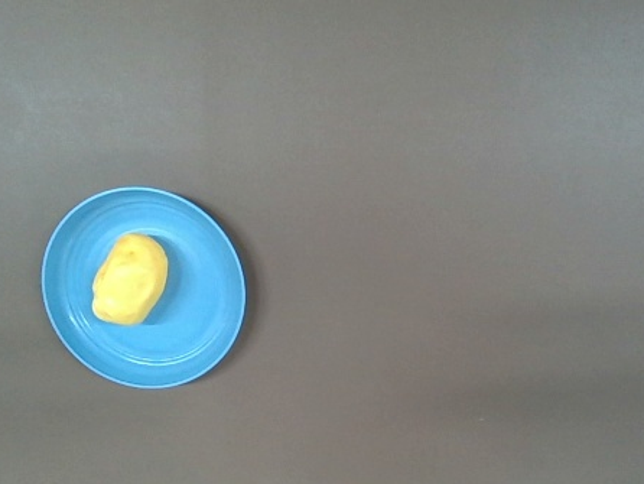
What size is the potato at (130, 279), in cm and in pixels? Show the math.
Physical size ≈ 8.9 cm
Opposite edges: (106, 321), (155, 239)
Size in pixels = √((155 - 106)² + (321 - 239)²) = 96 px
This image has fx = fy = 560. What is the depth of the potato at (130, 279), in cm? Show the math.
Depth = focal length × physical size / size in pixels = 560 × 8.9 / 96 = 51.9 cm
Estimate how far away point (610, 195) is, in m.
0.53
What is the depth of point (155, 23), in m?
0.50
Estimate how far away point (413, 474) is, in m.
0.60
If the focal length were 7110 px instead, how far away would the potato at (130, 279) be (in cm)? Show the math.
Depth = focal length × physical size / size in pixels = 7110 × 8.9 / 96 = 659.2 cm
